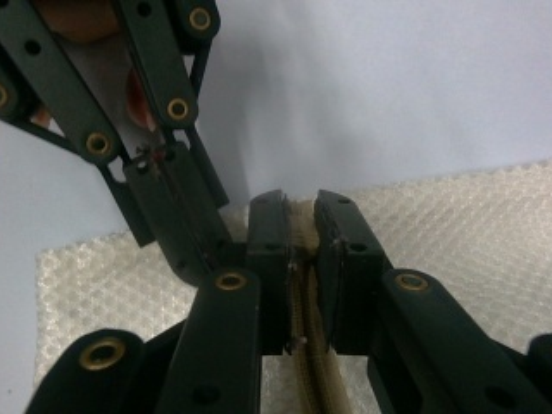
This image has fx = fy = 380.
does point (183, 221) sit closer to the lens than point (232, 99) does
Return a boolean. True
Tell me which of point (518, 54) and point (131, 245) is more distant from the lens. Point (518, 54).
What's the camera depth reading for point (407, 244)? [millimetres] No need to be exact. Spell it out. One hundred twenty-six millimetres.
